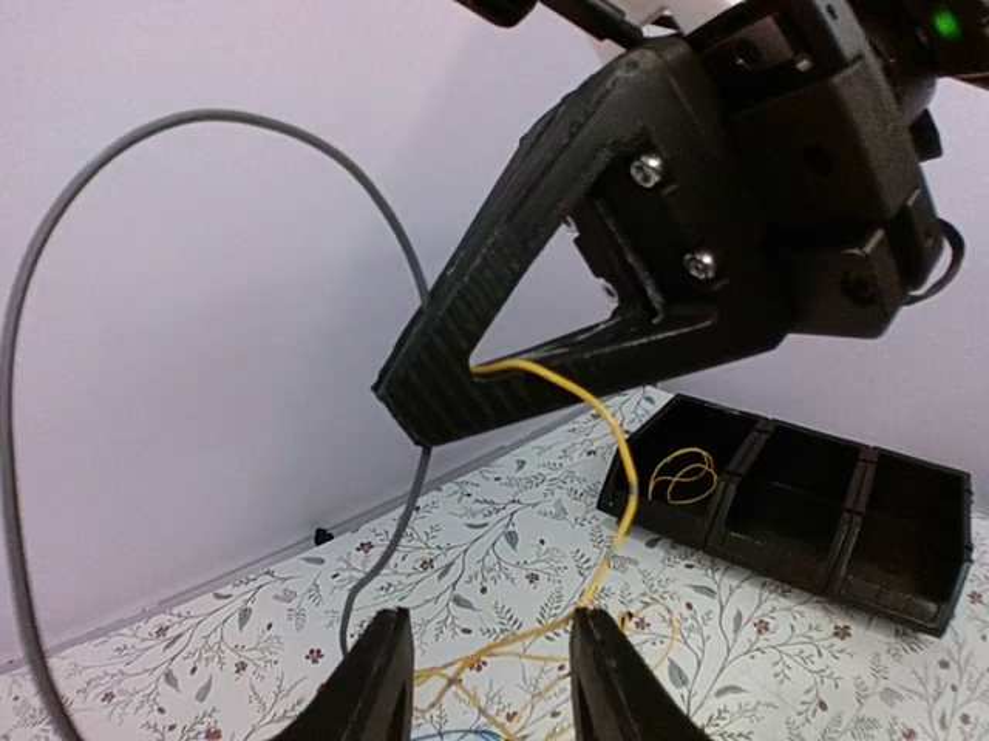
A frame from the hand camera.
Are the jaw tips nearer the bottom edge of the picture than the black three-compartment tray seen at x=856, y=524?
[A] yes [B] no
[A]
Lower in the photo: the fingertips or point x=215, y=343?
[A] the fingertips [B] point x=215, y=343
[A]
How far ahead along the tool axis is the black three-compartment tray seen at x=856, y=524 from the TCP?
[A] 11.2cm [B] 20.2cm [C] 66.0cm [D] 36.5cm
[B]
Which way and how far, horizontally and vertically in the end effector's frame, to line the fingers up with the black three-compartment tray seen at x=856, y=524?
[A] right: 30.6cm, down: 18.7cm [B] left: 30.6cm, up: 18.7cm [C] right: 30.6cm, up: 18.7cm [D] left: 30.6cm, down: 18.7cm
[A]
